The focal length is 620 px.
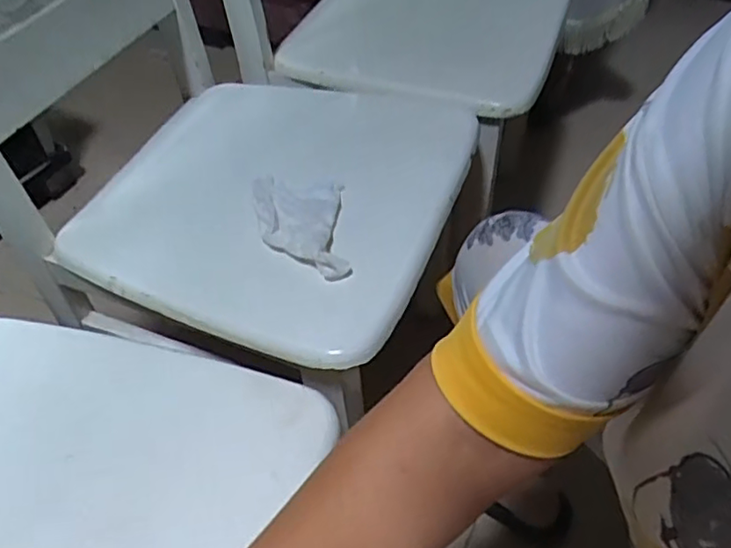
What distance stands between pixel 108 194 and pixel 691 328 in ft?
2.214

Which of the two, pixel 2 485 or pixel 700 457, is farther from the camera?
pixel 2 485

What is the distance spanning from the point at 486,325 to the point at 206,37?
185.0cm

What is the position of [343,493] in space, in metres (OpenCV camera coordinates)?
(-0.011, 0.116, 0.328)

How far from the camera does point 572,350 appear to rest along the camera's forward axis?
0.289 metres

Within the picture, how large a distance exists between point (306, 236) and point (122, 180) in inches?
11.55

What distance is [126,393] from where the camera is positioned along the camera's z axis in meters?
0.553

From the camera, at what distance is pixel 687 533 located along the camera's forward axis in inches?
10.73

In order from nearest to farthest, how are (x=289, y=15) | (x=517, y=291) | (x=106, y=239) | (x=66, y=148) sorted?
(x=517, y=291) → (x=106, y=239) → (x=66, y=148) → (x=289, y=15)

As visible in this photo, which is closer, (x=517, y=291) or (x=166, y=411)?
(x=517, y=291)

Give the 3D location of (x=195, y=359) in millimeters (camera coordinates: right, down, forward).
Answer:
(-160, 81, 584)

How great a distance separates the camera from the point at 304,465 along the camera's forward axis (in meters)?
0.501

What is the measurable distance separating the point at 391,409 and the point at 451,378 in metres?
0.041

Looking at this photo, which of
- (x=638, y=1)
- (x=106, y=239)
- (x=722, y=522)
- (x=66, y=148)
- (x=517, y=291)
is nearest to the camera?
(x=722, y=522)

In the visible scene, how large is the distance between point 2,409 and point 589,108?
1.272m

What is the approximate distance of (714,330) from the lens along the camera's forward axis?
0.264m

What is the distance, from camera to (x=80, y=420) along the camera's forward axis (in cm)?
53.4

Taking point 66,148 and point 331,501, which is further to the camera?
point 66,148

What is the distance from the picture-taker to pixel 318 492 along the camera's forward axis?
1.127 feet

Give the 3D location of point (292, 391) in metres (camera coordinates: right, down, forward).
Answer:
(-0.064, 0.102, 0.538)

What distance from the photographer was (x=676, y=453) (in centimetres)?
28.9

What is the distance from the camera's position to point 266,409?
0.532m

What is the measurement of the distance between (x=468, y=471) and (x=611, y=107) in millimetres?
1297
